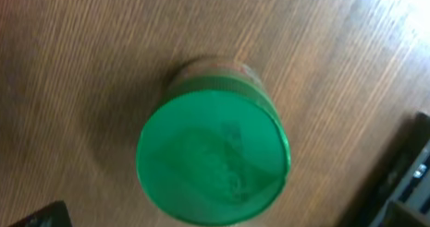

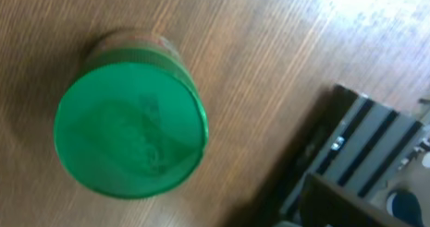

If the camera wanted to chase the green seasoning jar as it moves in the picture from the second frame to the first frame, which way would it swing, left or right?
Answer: right
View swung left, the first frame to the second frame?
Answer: no
